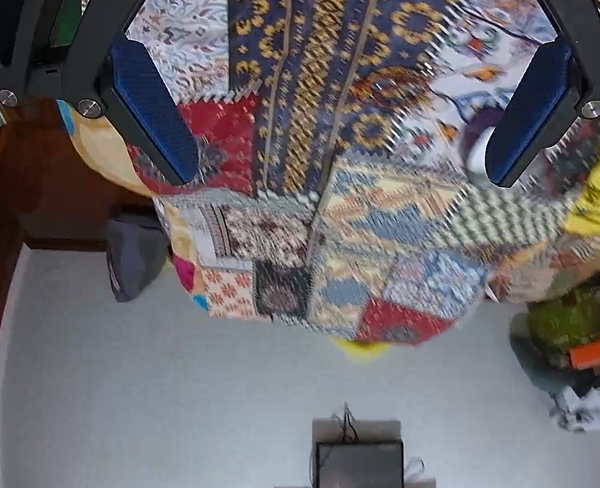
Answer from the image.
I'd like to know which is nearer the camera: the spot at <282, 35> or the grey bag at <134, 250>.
the spot at <282, 35>
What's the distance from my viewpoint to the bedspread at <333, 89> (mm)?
317 millimeters
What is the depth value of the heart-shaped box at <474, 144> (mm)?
314 millimeters
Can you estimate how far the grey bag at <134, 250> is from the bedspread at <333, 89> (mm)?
1367 millimeters
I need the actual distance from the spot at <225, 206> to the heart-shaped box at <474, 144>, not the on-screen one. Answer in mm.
419 millimeters
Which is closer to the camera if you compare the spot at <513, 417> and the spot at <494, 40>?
the spot at <494, 40>
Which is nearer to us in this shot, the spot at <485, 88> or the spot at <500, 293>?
the spot at <485, 88>
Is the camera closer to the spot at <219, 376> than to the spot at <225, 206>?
no
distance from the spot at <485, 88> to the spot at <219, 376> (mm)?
1517 millimeters
